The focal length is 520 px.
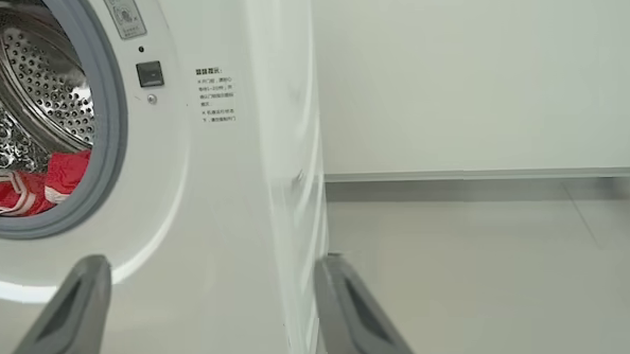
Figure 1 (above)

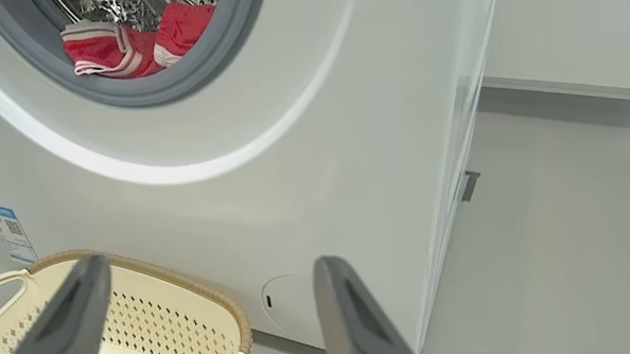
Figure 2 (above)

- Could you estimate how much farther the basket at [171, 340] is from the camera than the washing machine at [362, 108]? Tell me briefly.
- Roughly 11.0 cm farther from the camera.
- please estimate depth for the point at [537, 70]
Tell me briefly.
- 94.3 cm or so.
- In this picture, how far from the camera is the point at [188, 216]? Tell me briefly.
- About 50.8 cm.
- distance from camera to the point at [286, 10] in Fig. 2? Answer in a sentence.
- That's 40.1 cm.
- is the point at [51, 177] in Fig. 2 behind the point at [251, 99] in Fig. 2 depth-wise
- Yep
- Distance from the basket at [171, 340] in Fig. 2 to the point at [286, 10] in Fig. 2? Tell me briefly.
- 33.5 cm
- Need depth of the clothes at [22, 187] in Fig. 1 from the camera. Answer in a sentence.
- That's 51.8 cm.
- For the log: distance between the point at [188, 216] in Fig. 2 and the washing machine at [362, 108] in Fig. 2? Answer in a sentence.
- My estimate is 20.7 cm.
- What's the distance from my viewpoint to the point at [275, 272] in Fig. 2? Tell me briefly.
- 51.8 cm or so.
